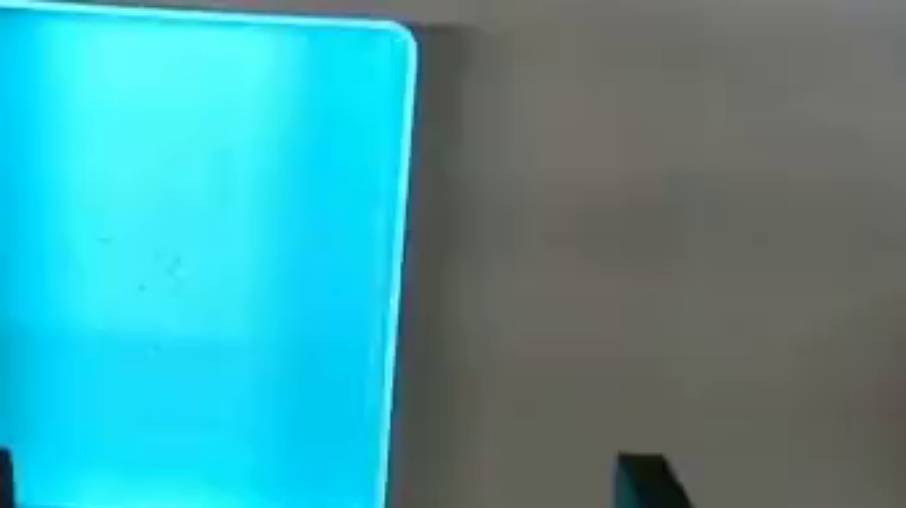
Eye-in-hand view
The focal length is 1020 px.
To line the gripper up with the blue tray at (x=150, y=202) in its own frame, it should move 4.9 in to the left and 1.5 in down.
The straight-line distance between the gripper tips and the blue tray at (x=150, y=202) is 17.1 in.
